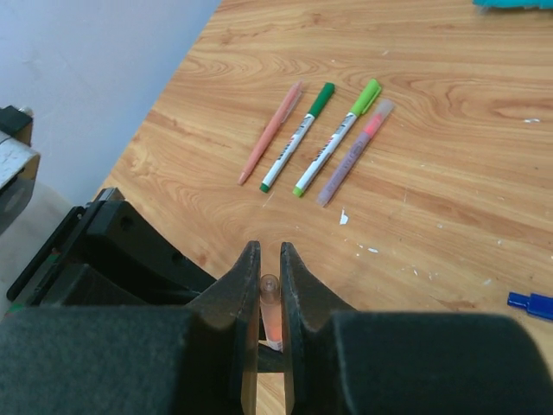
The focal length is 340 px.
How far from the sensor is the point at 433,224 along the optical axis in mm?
258

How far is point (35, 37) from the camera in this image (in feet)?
1.742

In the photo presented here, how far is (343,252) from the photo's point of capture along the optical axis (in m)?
0.290

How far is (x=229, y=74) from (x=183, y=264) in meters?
0.420

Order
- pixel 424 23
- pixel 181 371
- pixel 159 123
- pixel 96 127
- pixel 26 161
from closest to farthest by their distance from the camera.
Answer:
pixel 181 371 → pixel 26 161 → pixel 424 23 → pixel 159 123 → pixel 96 127

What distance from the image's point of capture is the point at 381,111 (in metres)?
0.319

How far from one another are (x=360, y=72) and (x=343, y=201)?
6.14 inches

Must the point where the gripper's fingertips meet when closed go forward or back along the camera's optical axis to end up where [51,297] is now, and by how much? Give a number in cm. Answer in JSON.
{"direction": "back", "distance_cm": 2.5}

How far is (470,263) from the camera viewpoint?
9.17 inches

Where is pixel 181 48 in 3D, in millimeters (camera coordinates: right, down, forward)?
(-188, -319, 681)

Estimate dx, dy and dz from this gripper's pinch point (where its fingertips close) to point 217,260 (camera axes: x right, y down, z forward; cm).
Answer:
(-5.6, 4.1, 22.2)

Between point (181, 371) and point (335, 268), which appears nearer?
point (181, 371)

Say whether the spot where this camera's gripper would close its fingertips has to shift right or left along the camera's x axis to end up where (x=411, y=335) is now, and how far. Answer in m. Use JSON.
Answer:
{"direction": "right", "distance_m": 0.020}

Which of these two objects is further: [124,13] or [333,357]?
[124,13]

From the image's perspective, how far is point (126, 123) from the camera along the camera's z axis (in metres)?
0.662

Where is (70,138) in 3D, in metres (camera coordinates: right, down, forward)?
(-0.373, -0.122, 0.609)

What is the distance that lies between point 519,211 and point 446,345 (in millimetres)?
249

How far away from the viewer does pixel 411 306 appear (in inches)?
9.56

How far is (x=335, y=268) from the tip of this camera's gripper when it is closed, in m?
0.155

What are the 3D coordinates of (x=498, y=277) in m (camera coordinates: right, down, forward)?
(0.149, 0.047, 0.220)

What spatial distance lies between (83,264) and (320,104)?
301 mm

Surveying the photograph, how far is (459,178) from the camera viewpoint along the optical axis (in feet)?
0.854

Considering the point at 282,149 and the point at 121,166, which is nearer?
the point at 282,149

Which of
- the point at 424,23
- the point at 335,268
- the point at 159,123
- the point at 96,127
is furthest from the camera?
the point at 96,127

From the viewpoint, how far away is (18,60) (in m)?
0.527

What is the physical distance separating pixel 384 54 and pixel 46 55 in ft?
1.756

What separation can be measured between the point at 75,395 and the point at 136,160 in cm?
59.6
